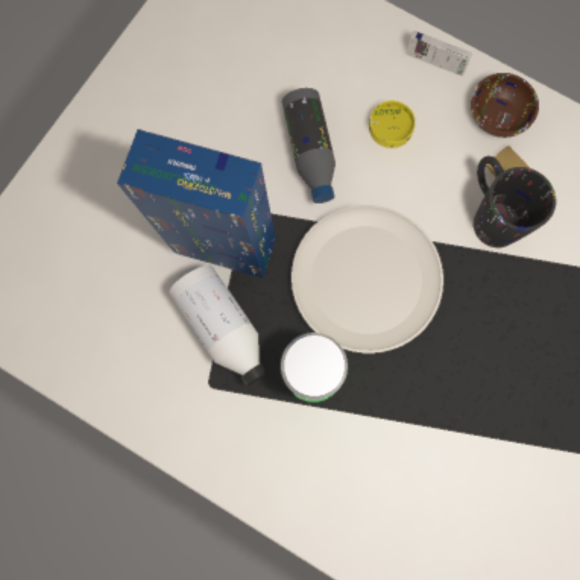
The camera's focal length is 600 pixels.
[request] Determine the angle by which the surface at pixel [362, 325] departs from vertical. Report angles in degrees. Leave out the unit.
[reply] 89
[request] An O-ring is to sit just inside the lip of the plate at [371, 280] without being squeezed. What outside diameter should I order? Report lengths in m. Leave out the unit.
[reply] 0.19
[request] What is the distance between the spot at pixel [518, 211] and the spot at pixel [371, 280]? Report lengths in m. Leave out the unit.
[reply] 0.22
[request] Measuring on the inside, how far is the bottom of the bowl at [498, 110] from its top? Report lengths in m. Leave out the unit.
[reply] 0.03
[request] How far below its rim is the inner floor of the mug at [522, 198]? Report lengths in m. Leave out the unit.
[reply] 0.10
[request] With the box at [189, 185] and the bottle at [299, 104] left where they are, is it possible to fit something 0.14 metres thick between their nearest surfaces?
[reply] No
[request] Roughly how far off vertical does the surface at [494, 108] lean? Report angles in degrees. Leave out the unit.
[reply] 89
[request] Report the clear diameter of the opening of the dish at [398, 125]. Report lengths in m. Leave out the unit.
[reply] 0.06
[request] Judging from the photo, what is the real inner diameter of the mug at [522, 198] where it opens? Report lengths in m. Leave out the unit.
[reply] 0.07
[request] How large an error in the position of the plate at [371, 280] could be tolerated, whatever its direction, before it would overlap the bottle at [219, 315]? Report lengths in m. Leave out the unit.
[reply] 0.06
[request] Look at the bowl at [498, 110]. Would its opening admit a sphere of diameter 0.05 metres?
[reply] Yes
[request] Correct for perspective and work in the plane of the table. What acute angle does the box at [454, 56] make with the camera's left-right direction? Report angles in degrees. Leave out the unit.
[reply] 23
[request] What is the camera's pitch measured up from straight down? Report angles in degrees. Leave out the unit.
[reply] 12
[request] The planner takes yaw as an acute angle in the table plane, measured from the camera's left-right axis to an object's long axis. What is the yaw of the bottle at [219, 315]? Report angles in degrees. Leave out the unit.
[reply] 56
